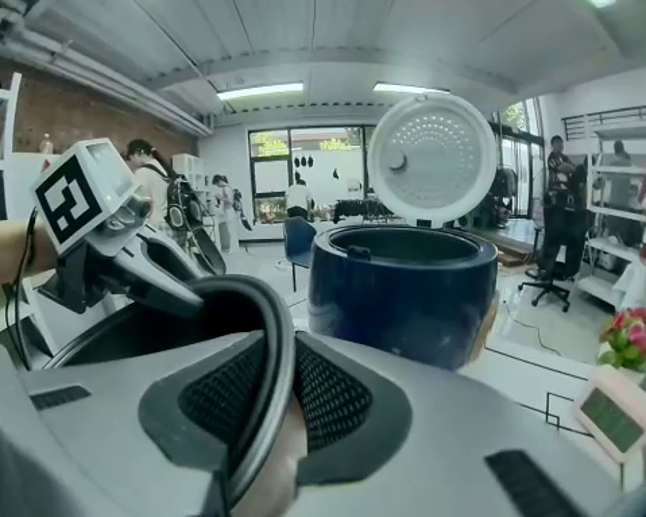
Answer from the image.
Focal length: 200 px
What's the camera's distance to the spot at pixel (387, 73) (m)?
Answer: Its depth is about 2.178 m.
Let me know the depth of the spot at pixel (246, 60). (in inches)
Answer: I'd say 65.2 in.
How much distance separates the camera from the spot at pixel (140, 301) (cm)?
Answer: Maybe 14.0 cm.
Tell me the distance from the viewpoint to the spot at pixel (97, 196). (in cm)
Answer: Roughly 9.0 cm from the viewpoint.
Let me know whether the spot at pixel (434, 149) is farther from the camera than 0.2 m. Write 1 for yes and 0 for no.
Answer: 1
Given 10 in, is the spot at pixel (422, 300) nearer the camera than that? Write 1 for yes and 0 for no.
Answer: 1
